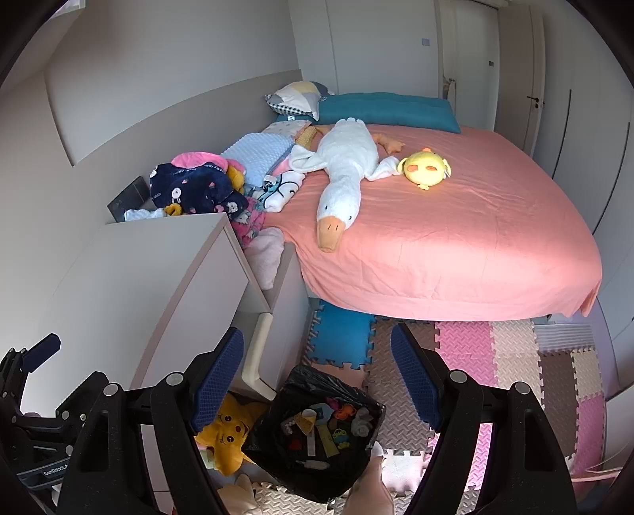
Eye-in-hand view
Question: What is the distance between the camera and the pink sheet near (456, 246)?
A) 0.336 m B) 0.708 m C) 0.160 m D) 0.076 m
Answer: B)

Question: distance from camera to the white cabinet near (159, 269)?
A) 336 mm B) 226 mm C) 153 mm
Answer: A)

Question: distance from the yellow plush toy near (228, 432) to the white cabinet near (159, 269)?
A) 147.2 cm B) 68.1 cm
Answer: B)

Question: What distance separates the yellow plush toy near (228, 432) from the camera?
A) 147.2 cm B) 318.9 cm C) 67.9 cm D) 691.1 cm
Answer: C)

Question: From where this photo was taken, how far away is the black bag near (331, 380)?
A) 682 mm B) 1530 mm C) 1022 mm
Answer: A)

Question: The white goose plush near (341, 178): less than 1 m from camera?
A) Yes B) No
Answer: A)

